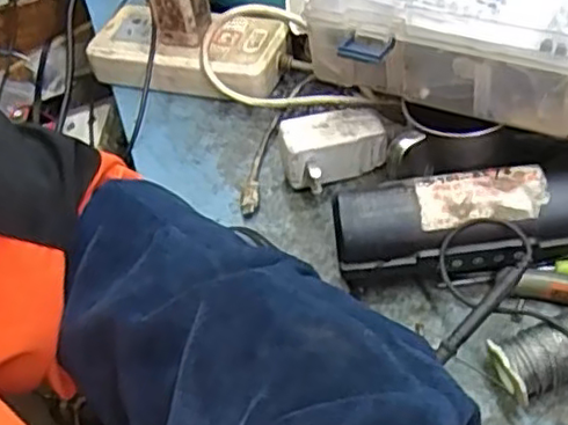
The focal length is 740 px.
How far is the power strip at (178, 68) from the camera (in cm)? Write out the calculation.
Opposite edges: (88, 43), (281, 64)
Physical span ≈ 15.0 cm
Span in the image = sqrt((281 - 88)^2 + (64 - 43)^2) = 194 px
Distance = focal length * physical span / span in the image = 740 * 15.0 / 194 = 57.2 cm
